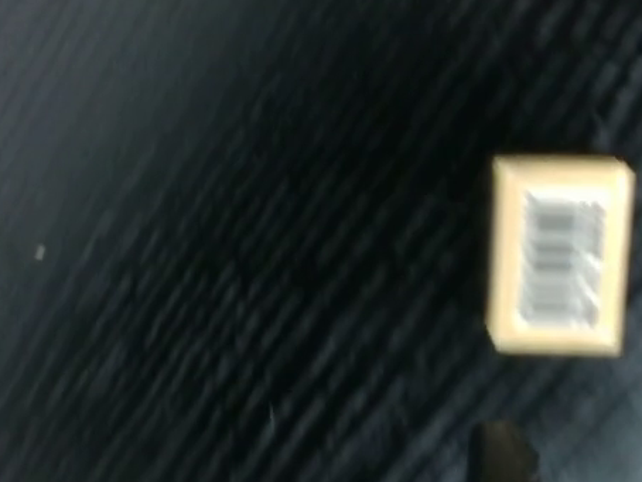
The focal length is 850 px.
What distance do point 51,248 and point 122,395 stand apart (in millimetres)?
33

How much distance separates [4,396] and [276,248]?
0.066m

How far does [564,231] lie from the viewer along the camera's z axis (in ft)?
0.482

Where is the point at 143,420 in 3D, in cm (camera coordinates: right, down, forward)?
(-3.7, 3.7, 17.7)

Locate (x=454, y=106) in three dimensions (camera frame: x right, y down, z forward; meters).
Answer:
(0.025, -0.025, 0.157)

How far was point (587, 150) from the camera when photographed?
0.506ft

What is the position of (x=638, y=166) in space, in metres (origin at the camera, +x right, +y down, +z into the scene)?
(0.058, -0.014, 0.154)

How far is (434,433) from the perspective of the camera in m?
0.169

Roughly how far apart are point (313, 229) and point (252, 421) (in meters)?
0.042

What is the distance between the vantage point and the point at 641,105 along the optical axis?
152 millimetres

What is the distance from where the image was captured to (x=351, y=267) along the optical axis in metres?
0.165

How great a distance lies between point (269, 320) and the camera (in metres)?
0.169

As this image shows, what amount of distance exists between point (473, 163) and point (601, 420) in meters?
0.056

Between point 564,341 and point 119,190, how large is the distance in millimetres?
89

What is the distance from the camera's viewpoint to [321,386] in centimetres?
17.1

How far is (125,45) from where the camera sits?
0.163 m

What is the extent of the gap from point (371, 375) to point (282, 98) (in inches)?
2.23

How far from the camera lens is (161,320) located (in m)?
0.173
